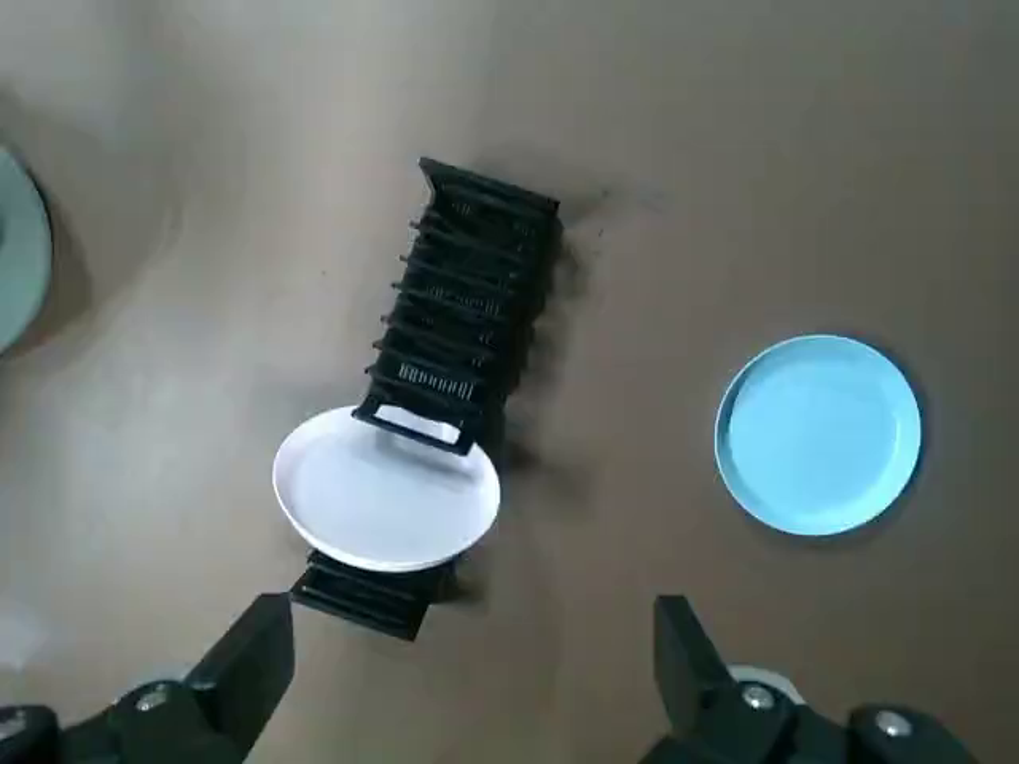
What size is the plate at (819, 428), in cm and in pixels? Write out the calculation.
Real span ≈ 18.2 cm
Edge pixels: (715, 436), (921, 436)
Span in pixels = 921 - 715 = 206 px
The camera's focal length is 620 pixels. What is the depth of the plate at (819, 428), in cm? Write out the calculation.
Depth = focal length * real span / span in pixels = 620 * 18.2 / 206 = 54.8 cm
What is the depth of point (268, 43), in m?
0.58
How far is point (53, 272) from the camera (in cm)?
61.0
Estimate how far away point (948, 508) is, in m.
0.57
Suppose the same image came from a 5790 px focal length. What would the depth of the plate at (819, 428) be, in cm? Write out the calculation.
Depth = focal length * real span / span in pixels = 5790 * 18.2 / 206 = 511.5 cm
